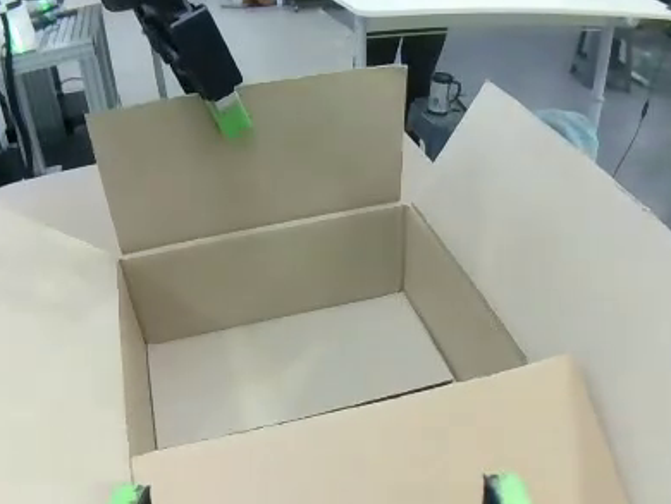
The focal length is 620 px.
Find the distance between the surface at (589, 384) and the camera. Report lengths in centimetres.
It's roughly 34.6 centimetres from the lens.

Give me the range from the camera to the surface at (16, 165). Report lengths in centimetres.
Close to 216.0 centimetres.

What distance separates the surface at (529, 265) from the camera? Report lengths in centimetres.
Maybe 41.4 centimetres.

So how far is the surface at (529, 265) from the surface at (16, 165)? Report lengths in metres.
They're about 2.237 metres apart.

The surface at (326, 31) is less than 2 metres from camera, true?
No

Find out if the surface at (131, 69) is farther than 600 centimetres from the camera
No

